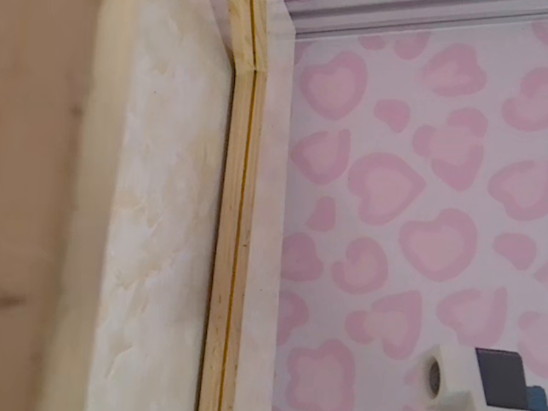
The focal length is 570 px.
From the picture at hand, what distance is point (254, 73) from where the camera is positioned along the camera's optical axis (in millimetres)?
409

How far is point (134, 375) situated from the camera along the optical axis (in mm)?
259

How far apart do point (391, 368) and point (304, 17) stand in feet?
1.202

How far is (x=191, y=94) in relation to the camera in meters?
0.321

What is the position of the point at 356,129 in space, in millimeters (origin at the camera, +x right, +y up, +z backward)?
(81, 77, -672)

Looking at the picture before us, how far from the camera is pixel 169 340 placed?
0.301 meters

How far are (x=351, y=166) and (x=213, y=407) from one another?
0.373 m

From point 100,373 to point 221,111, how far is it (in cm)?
20.2

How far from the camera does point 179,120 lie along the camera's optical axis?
304 mm

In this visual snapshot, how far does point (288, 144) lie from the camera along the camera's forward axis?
2.016 feet

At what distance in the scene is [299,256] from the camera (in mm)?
675

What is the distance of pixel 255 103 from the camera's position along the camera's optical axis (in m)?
0.407

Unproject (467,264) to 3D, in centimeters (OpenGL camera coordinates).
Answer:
(18.7, -5.8, -64.6)

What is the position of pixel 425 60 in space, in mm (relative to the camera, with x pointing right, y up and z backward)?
(148, 141, -663)

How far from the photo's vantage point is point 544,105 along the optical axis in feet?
2.106

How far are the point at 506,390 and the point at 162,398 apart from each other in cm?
18.2
